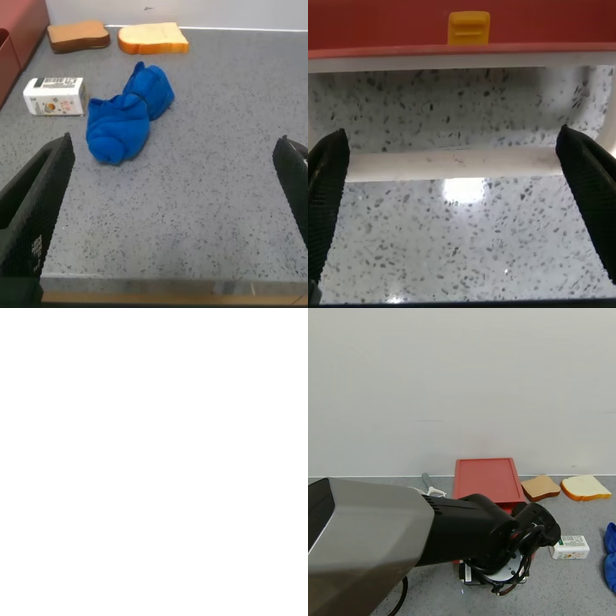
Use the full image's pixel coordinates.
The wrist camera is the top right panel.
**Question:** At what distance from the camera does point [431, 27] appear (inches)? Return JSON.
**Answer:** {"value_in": 5.2}

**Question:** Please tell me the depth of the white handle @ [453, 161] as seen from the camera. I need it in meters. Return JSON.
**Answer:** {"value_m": 0.128}

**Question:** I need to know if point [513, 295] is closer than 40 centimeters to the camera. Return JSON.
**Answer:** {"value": true}

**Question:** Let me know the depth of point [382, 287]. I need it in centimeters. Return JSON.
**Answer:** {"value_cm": 18.4}

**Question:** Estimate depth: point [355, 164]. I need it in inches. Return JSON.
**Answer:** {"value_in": 4.9}

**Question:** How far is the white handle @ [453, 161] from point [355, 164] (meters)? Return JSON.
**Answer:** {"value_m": 0.046}

